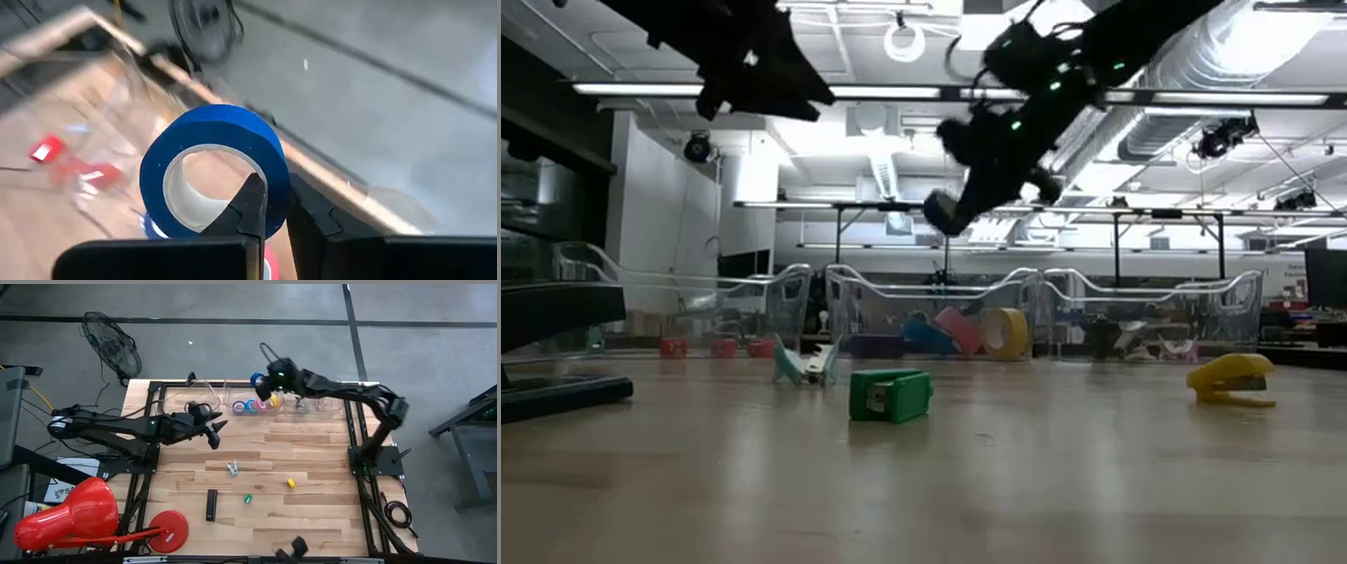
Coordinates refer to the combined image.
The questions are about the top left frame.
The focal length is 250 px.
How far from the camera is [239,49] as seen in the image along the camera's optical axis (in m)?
1.612

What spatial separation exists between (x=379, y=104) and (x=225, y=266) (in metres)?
1.436

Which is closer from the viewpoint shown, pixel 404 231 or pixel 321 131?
pixel 404 231

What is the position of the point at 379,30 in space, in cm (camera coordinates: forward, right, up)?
(163.6, 82.7, 71.3)

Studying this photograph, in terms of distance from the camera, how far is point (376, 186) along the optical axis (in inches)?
40.82

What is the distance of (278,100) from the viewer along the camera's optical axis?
133.5cm

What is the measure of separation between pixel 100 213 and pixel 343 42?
1.662m

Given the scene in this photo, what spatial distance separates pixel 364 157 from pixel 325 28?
1.000m

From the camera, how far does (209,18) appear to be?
1559 mm

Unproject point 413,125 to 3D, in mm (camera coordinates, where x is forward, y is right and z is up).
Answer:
(1217, 780, 71)

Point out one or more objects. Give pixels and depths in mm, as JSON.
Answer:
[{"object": "blue tape roll", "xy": [213, 167], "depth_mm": 325}]

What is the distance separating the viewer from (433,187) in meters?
1.022

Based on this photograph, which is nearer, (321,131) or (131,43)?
(131,43)

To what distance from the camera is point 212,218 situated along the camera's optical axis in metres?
0.120

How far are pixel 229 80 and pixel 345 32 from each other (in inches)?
33.22

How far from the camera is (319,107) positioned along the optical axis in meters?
1.301

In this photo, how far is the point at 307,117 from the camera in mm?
1261

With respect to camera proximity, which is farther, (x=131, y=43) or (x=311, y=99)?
(x=311, y=99)
